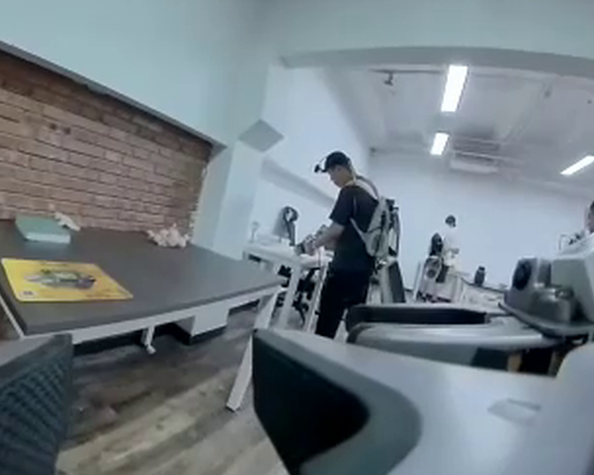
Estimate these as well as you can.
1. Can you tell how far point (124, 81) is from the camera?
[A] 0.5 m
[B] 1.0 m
B
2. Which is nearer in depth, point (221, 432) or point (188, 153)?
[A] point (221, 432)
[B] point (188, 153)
A
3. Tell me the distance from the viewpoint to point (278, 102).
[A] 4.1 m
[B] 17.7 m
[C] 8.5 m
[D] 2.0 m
D
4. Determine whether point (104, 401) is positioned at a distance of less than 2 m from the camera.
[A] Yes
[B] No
A
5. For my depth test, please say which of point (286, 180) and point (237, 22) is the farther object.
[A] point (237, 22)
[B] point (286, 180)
B
